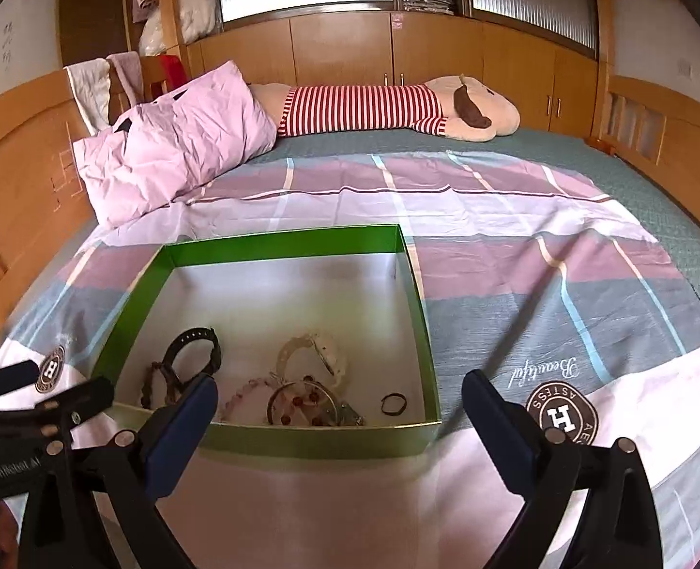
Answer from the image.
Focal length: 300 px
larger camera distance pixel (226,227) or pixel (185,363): Pixel (226,227)
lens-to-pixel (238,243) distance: 30.6 cm
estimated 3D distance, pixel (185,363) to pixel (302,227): 26.4 cm
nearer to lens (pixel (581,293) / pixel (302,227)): Pixel (581,293)
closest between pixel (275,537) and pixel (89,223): Pixel (275,537)
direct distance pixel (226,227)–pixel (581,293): 54.5 cm
